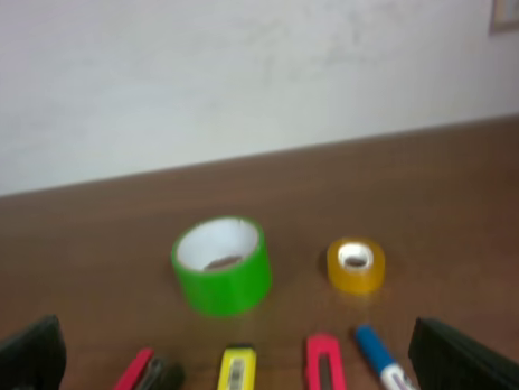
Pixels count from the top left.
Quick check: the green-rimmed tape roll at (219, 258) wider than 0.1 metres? no
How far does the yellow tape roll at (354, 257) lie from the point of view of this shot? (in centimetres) 34.9 centimetres
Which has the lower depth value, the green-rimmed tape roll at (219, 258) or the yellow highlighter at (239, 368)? the yellow highlighter
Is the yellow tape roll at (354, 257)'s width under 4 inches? yes
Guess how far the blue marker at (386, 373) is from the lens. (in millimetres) 242 millimetres
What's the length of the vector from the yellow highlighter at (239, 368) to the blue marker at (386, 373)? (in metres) 0.101 metres
